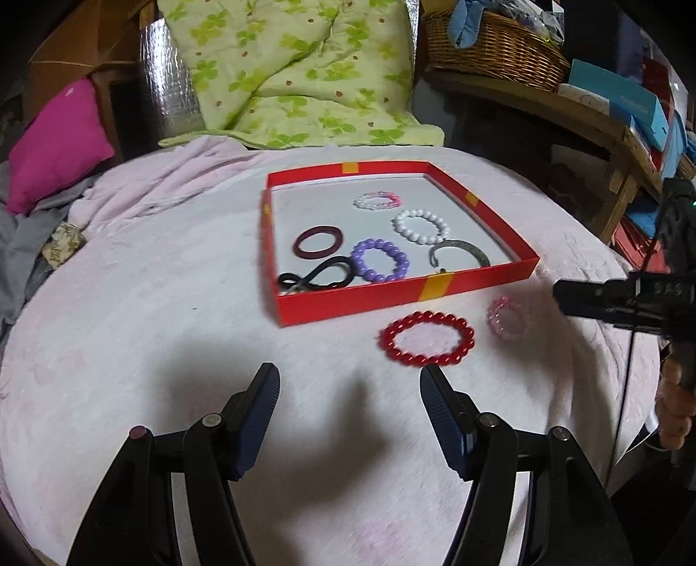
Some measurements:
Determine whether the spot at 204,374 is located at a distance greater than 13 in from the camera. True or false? False
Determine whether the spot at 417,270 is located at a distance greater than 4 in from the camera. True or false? True
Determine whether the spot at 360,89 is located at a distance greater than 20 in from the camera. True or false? True
